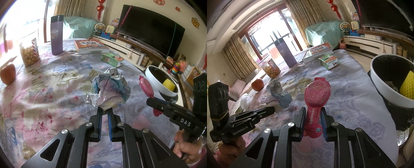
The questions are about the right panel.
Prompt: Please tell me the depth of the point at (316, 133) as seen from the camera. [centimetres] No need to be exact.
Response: 9 centimetres.

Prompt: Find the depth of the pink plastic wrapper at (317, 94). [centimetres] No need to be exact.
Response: 12 centimetres.

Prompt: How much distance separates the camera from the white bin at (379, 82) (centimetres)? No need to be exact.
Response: 12 centimetres.

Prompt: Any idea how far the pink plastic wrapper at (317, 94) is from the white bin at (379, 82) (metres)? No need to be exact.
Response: 0.13 metres.

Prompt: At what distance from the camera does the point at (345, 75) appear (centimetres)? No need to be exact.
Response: 20 centimetres.

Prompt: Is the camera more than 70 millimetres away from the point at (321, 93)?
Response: Yes.

